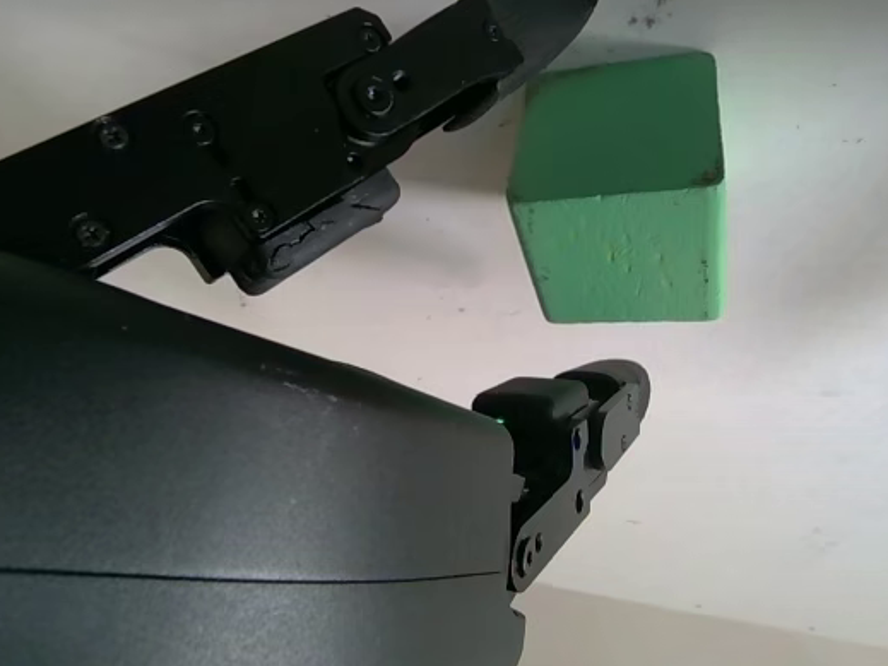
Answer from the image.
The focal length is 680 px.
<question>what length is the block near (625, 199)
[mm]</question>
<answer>I'd guess 67 millimeters.</answer>
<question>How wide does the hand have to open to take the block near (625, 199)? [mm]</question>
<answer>I'd estimate 47 millimeters.</answer>
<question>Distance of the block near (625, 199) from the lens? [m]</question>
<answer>Looks like 0.145 meters.</answer>
